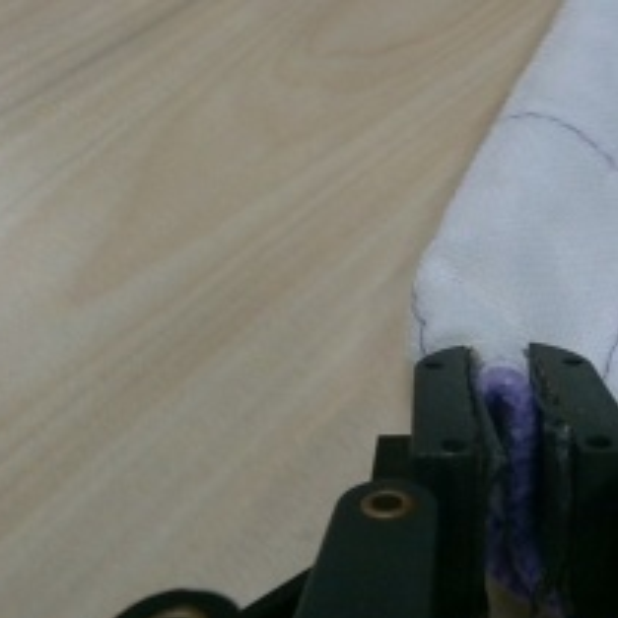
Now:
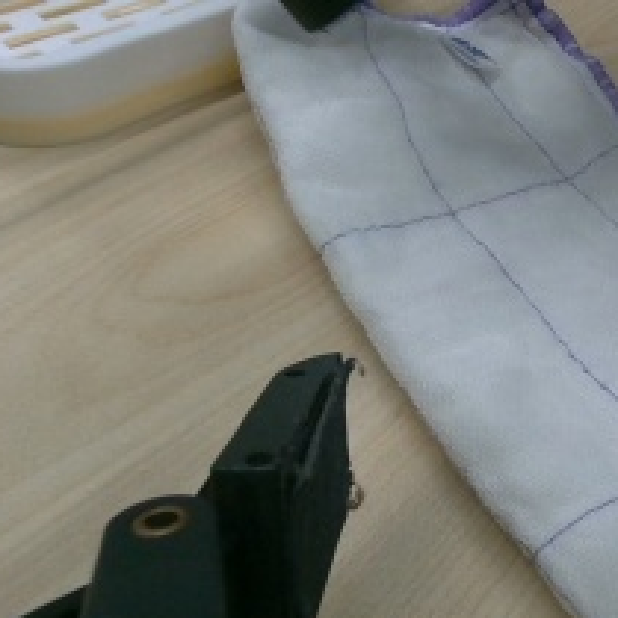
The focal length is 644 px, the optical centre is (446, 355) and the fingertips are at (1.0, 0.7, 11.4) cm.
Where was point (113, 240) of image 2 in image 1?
[278, 12]
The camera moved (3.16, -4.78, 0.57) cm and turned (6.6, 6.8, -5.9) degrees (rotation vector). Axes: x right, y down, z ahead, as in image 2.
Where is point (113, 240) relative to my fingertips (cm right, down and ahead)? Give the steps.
In image 1: (278, 12)
Lens distortion: small
With the camera's turn undone = (278, 12) rotated by (-6.6, -6.8, 5.9) degrees = (238, 74)
Disparity in y = 74 - 240 = -166 px
Pixels from centre = 74 - 355 = -281 px
Depth = (focal length * move down - pixels from centre * move ahead) / disparity = (644 * (-4.78) - (-281) * 0.57) / (-166) = (-3078.32 - (-160.17)) / (-166) = -2918.15 / (-166) = 17.6 cm
Right of the camera = (x - centre x) * depth / focal length = (113 - 446) * 17.6 / 644 = -9.1 cm
Down from the camera = (y - centre y) * depth / focal length = (240 - 355) * 17.6 / 644 = -3.1 cm
From the fingertips = (right, down, depth) - fingertips = (-9.1, -3.1, 17.6) - (1.0, 0.7, 11.4) = (-10.1, -3.8, 6.2) cm
Would closing now pinch that exact spot? no
